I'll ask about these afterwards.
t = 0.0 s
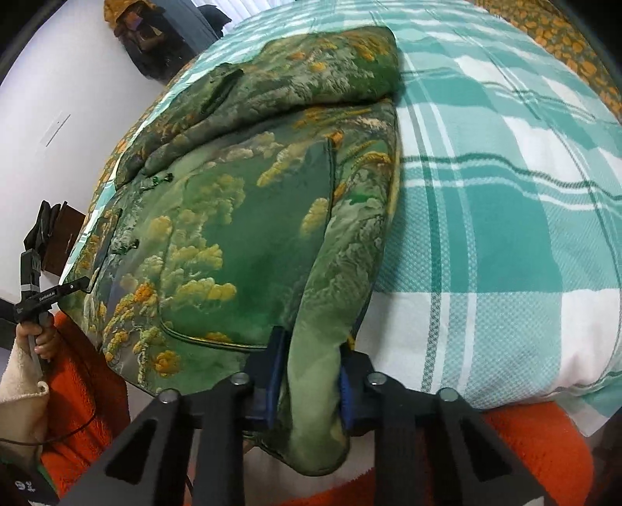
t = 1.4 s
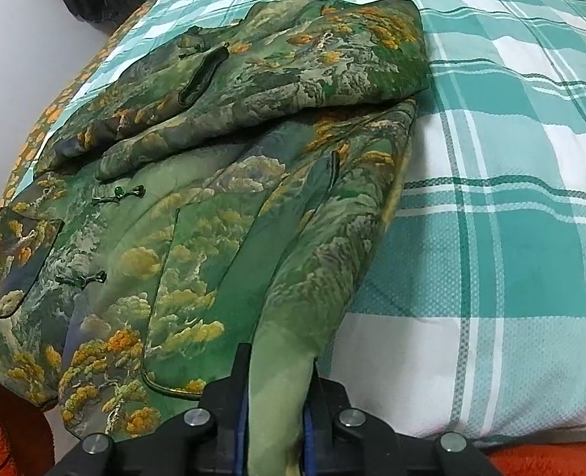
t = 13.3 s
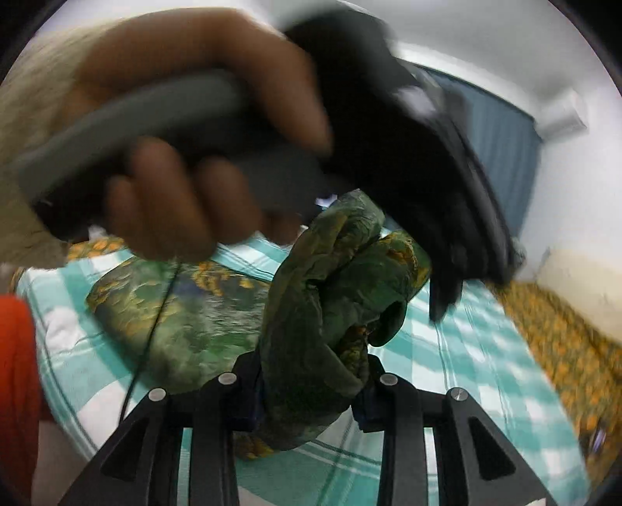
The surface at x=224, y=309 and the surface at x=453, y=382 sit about 44 centimetres from each other.
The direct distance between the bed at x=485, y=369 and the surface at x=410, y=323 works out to 24 centimetres.
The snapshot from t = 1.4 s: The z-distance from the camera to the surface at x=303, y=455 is 7 centimetres.
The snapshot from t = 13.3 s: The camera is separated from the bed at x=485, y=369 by 41 centimetres.
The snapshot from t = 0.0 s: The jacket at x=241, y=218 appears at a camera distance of 15 centimetres.
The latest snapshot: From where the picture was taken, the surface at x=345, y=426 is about 25 centimetres away.
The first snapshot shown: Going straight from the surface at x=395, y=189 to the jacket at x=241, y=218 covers 10 centimetres.
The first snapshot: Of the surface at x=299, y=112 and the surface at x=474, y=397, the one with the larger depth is the surface at x=299, y=112.
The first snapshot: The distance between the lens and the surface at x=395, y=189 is 13 centimetres.
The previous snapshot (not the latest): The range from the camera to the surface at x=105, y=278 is 22 centimetres.
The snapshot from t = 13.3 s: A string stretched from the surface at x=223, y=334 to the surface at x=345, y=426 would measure 20 centimetres.
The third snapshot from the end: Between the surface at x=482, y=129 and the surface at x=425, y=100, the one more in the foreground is the surface at x=482, y=129.
